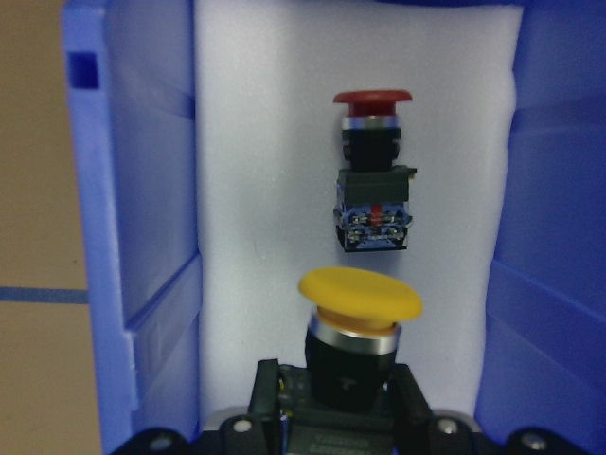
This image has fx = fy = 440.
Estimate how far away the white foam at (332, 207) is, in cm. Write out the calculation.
Physical span: about 16.8 cm
Opposite edges: (201, 207), (500, 207)
Apparent span = 500 - 201 = 299 px
Depth = focal length * physical span / apparent span = 440 * 16.8 / 299 = 24.7 cm
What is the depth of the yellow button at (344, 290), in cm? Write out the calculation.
Physical span: about 4.1 cm
Opposite edges: (299, 282), (422, 306)
Apparent span = sqrt((422 - 299)^2 + (306 - 282)^2) = 125 px
Depth = focal length * physical span / apparent span = 440 * 4.1 / 125 = 14.4 cm
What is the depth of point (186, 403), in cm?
22.9
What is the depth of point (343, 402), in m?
0.132
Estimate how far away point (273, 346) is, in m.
0.260
